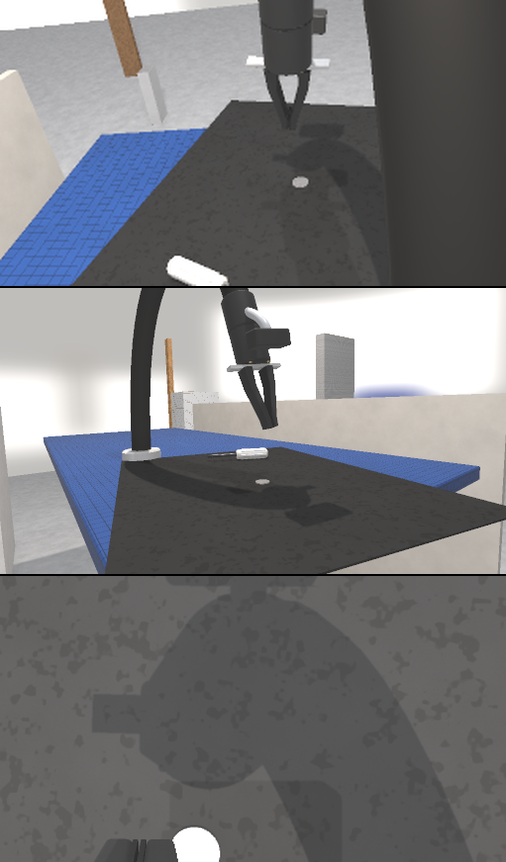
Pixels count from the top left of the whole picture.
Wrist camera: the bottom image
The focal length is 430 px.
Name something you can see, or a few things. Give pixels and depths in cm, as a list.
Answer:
- coin [196, 852]: 19.4 cm

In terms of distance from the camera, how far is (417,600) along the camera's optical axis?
0.217m

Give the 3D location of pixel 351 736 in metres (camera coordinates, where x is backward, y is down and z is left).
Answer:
(-0.208, 0.008, -0.043)

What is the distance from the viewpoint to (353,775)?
20.6cm

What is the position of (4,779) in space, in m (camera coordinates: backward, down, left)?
(-0.192, 0.029, 0.120)

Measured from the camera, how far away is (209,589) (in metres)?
0.209

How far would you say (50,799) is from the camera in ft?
0.632

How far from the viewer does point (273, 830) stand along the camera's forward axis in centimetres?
20.0

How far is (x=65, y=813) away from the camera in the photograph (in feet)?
0.632

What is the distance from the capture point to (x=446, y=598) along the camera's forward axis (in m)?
0.218

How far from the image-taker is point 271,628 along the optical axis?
210 millimetres
